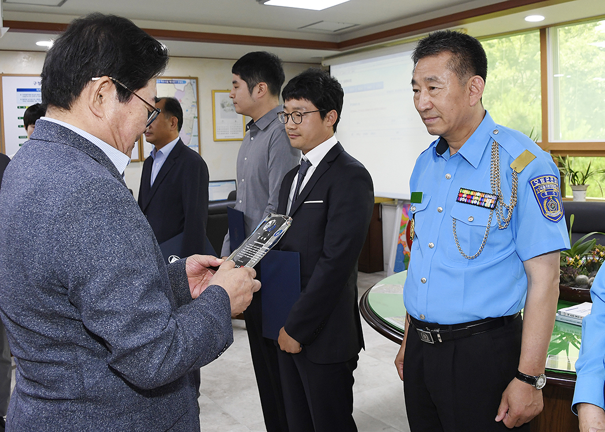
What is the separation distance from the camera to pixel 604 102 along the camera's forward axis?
4848 millimetres

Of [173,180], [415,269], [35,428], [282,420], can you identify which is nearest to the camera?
[35,428]

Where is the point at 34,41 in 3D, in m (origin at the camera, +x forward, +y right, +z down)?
(5.27, -2.78, -1.81)

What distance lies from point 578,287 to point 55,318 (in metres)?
1.96

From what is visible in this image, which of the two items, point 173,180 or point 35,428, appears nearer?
point 35,428

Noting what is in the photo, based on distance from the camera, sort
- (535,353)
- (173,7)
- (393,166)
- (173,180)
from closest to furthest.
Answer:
(535,353) < (173,180) < (173,7) < (393,166)

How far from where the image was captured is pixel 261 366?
7.63ft

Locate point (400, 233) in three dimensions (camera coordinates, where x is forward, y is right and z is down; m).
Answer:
(5.79, 1.11, 0.20)

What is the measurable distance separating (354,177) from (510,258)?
711mm

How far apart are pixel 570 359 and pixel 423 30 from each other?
448 cm

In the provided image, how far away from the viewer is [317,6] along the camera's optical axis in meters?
4.81

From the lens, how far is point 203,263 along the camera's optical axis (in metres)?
1.36

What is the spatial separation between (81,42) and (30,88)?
5.69 m

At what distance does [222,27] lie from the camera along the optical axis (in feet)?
18.7

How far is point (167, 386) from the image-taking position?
1068 mm

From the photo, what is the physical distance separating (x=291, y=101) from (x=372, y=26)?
4293 mm

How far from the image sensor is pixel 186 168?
2.79 meters

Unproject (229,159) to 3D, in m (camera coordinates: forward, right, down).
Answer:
(7.03, -1.02, -0.78)

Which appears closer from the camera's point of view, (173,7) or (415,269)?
(415,269)

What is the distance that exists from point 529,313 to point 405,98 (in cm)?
473

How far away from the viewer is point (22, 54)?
5.79m

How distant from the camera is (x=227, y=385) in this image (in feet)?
10.7

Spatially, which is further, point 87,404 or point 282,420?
point 282,420
